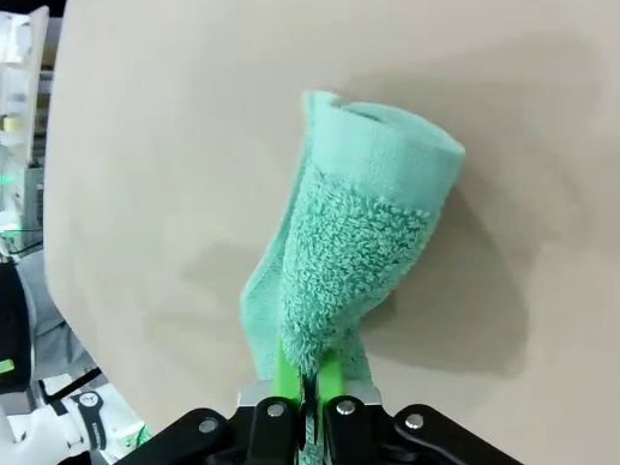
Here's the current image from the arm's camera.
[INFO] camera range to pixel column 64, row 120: 24.1 inches.
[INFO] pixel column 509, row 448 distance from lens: 8.5 inches.
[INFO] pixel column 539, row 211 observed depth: 7.8 inches.
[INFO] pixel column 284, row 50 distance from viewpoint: 11.6 inches.
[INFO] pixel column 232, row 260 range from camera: 14.0 inches.
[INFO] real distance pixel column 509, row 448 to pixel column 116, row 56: 21.9 inches.
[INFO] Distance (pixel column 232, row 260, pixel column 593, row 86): 11.4 inches.
